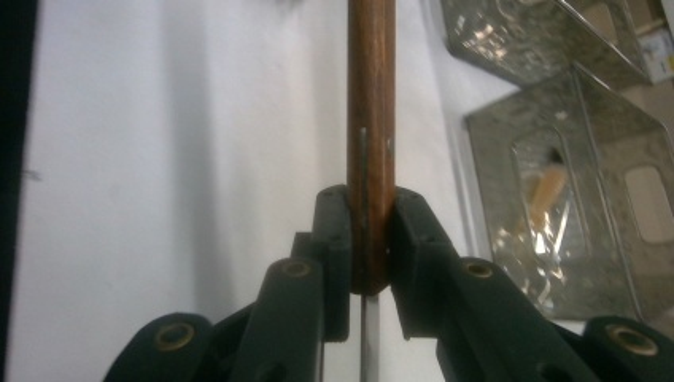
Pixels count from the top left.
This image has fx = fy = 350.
Q1. Between the metal blade at <366, 341> and the surface at <65, 109>, how much farther out is the latter in centimetres?
A1. 2.3cm

Q2. How far off is the surface at <339, 315> from whoever took this picture in centimetres?
A2. 7.5cm

Q3. Taking the surface at <353, 32> as the reference, how far behind it is the surface at <558, 15> in depth in centimetres?
A3. 15.2cm

Q4. How far back is the surface at <444, 167> relative to the surface at <164, 279>, as seen by the camera in centimetres?
A4. 11.6cm

Q5. How far does the surface at <558, 15> sit from the metal blade at <366, 341> in centimetres?
A5. 26.2cm

Q6. Estimate the distance between the camera and the surface at <248, 239>. Use centimetres.
A6. 14.0cm

